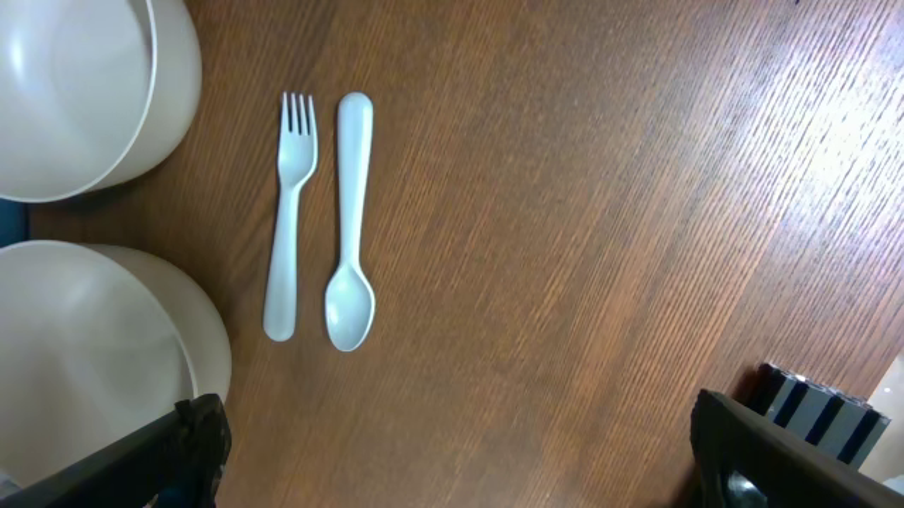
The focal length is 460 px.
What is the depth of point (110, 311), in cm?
32.7
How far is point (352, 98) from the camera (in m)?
0.278
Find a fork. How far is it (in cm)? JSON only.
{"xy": [297, 161], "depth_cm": 29.0}
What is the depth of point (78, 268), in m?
0.307
